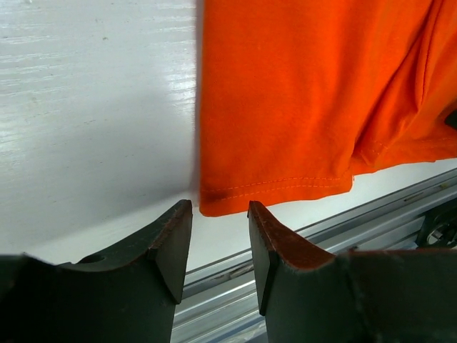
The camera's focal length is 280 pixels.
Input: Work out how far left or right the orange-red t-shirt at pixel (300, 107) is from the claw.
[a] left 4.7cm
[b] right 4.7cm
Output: [b]
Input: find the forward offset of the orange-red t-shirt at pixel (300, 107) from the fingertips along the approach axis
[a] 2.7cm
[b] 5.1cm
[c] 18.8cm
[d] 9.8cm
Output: [b]
